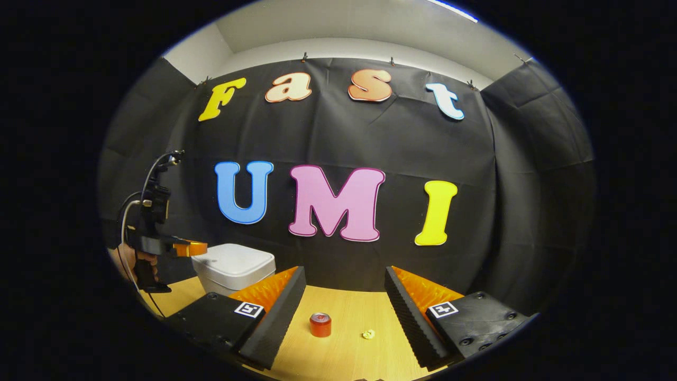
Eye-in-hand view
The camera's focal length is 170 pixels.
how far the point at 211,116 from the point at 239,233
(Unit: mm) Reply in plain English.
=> The segment joining the point at 211,116 and the point at 239,233 has a length of 705 mm.
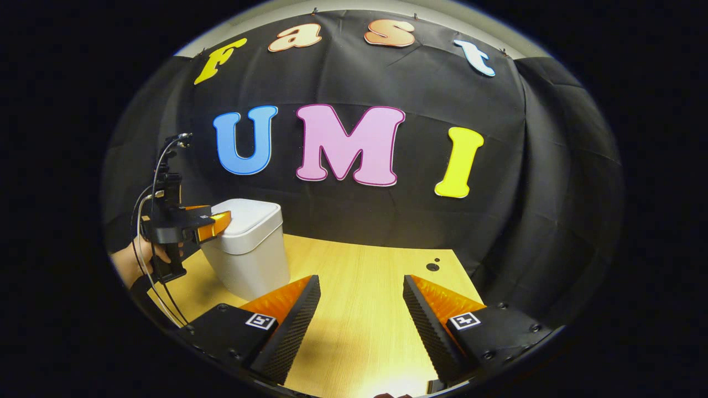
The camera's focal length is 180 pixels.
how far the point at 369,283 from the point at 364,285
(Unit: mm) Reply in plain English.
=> The segment joining the point at 369,283 and the point at 364,285 has a length of 20 mm.
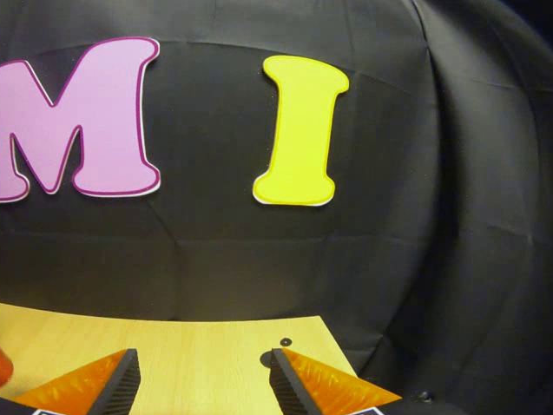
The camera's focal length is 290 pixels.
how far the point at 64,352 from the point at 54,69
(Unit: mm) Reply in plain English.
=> The segment joining the point at 64,352 and the point at 54,69 has a length of 594 mm.
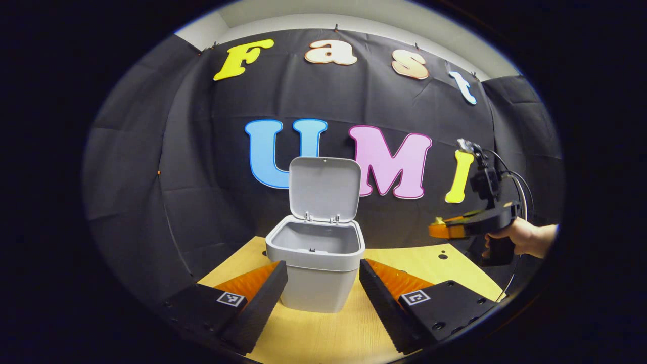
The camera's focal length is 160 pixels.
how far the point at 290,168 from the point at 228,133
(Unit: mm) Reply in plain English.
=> The segment joining the point at 290,168 and the point at 228,133 has a length of 416 mm.
